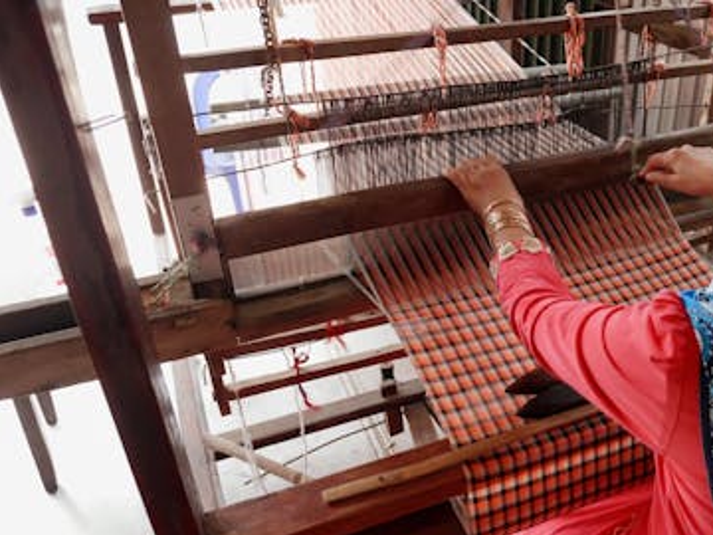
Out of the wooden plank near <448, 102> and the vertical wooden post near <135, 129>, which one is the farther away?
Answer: the vertical wooden post
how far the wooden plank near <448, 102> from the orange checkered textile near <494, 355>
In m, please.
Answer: 0.46 m
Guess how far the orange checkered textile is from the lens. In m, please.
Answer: 1.83 m
